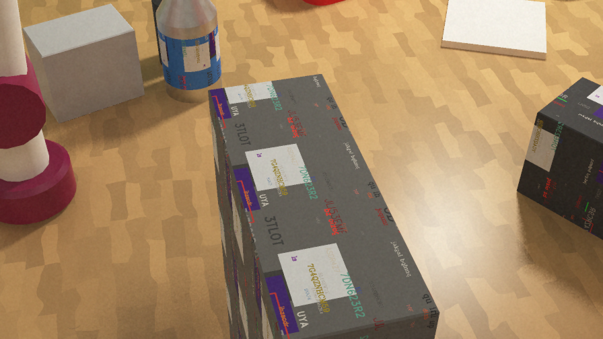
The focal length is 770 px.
**Question:** Which is closest to the camera between the spot at pixel (362, 190) and the block at (85, 62)?
**Answer:** The spot at pixel (362, 190)

**Question:** Guess how far the spot at pixel (289, 218) is from the lens. I need it in cm.
**Answer:** 31.2 cm

**Question:** distance from the tile at (497, 27) to the block at (85, 62) in cm?
**Answer:** 42.1 cm

**Question:** How much distance separates the camera from the tile at (497, 27) in cm?
**Answer:** 80.5 cm

**Question:** Looking at this photo, what's the depth of the spot at pixel (89, 284) in cm?
**Answer:** 55.1 cm

**Question:** Would you say the spot at pixel (62, 99) is behind the spot at pixel (29, 101), depth-wise, from the camera's view? Write 1 for yes and 0 for no.
**Answer:** 1

